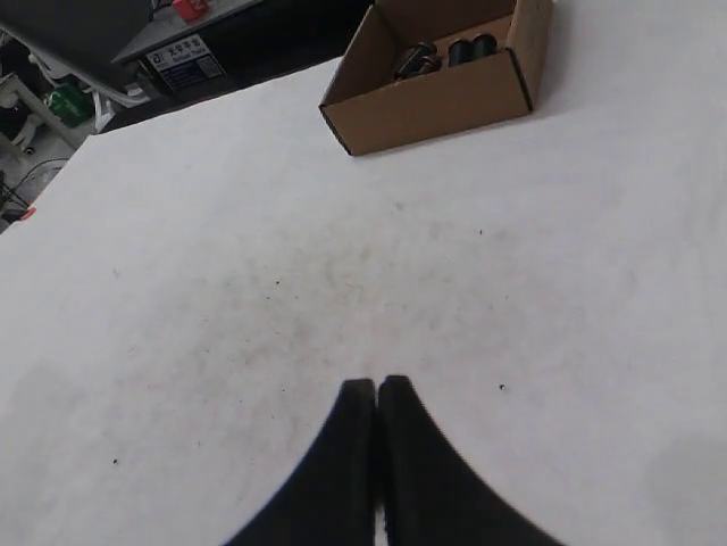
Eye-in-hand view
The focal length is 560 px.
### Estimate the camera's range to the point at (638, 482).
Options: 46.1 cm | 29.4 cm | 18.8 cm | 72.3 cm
18.8 cm

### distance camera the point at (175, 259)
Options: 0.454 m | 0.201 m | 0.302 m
0.454 m

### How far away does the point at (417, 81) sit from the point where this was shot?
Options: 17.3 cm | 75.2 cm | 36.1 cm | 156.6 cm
36.1 cm

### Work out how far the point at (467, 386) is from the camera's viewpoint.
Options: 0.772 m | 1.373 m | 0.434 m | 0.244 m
0.244 m

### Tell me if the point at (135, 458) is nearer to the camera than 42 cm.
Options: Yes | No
Yes

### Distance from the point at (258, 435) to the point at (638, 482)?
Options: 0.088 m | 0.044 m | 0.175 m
0.175 m

